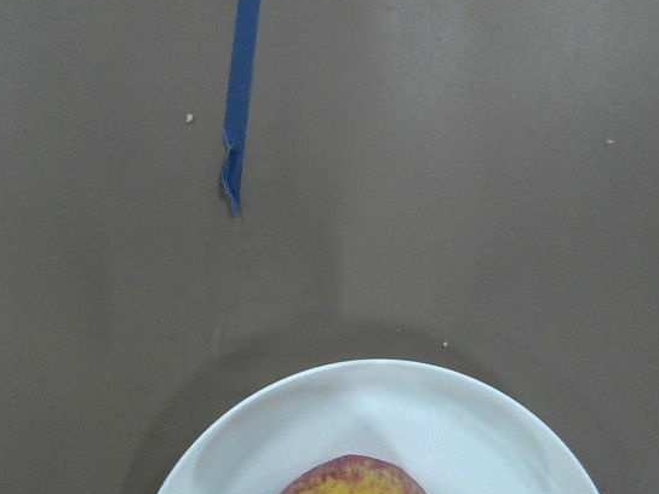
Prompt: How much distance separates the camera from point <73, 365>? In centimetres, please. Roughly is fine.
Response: 23 centimetres.

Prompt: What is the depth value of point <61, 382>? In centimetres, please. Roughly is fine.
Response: 23 centimetres.

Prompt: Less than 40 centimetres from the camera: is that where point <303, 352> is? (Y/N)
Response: Y.

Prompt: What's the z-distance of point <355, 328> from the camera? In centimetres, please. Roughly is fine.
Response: 24 centimetres.

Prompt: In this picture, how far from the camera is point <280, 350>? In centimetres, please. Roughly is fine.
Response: 23 centimetres.

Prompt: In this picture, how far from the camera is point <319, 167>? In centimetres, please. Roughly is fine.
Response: 24 centimetres.

